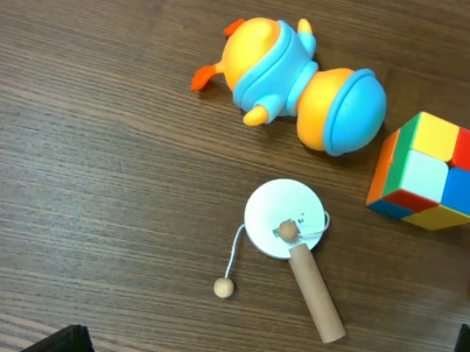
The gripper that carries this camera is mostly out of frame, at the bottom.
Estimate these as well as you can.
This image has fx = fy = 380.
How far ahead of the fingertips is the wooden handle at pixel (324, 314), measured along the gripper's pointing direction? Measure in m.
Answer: About 0.100 m
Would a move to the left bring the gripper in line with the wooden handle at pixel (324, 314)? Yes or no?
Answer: No
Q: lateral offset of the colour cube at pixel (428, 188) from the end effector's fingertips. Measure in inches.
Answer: 3.3 in right
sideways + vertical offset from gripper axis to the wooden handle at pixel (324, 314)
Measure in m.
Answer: 0.029 m right, 0.078 m down
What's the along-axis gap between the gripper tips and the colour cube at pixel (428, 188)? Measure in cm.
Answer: About 12.1 cm
